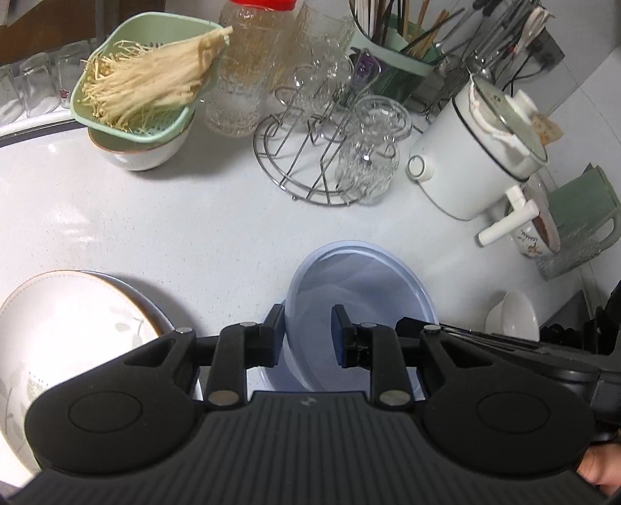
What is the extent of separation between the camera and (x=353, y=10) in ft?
1.021

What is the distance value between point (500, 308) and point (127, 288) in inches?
16.76

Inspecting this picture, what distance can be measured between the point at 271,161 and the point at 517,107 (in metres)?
0.350

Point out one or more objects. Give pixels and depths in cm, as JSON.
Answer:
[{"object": "white electric pot", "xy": [477, 147], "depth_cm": 32.0}, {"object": "red-lidded jar", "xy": [248, 65], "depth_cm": 27.0}, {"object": "small white bowl", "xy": [512, 317], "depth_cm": 37.3}, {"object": "pale blue plastic bowl", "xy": [360, 295], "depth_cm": 21.7}]

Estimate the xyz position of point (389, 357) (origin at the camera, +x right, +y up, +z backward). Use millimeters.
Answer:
(24, -34, -81)

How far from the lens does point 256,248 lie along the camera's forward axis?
29.1cm

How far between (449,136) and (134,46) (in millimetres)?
401

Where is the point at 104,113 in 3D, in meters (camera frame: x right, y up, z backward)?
(-0.187, 0.119, -0.196)

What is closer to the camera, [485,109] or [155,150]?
[155,150]

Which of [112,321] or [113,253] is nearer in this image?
[112,321]

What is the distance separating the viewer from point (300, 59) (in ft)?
0.950

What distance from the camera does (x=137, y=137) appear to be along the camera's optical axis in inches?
7.59

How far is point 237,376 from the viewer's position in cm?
7.0

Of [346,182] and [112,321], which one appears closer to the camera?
[112,321]

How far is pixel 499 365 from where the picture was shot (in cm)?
6.5

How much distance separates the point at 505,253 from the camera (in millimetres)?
455

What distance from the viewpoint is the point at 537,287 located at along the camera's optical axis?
463mm

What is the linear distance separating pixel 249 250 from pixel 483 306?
1.123 ft
